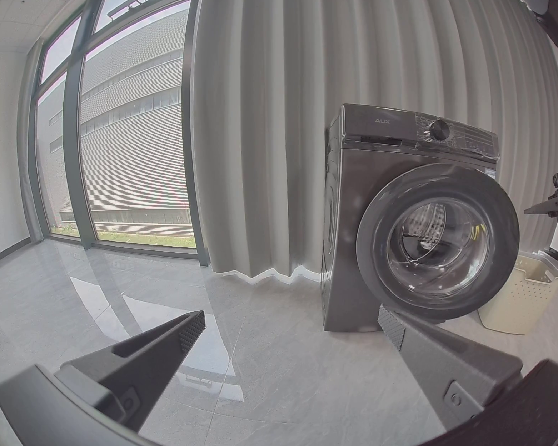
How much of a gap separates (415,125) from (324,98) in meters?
0.48

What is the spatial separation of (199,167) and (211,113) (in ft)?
0.92

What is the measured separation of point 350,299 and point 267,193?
25.04 inches

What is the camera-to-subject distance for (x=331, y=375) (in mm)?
523

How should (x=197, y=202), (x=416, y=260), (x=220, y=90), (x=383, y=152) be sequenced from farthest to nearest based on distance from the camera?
(x=197, y=202)
(x=220, y=90)
(x=416, y=260)
(x=383, y=152)

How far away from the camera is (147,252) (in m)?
1.34

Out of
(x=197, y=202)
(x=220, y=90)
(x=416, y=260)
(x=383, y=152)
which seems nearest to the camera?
(x=383, y=152)

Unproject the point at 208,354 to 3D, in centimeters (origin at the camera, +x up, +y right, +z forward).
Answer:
(-51.4, -27.6, 60.8)

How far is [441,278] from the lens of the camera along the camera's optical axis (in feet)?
1.78

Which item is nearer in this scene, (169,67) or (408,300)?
(408,300)

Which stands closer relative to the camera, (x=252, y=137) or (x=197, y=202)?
(x=252, y=137)

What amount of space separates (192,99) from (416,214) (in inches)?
43.18

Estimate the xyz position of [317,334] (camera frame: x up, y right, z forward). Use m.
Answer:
(-0.472, 0.156, 0.700)

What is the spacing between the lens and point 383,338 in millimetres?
635

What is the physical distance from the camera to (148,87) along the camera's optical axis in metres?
0.97

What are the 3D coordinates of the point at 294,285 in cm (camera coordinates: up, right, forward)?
(-35.9, 8.5, 103.0)

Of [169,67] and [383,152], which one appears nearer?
[383,152]

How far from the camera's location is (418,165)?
43.6cm

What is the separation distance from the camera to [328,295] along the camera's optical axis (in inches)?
26.13

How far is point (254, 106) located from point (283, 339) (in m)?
1.05

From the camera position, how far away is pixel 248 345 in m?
0.66

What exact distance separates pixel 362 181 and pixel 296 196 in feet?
1.57

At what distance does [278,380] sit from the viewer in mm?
517
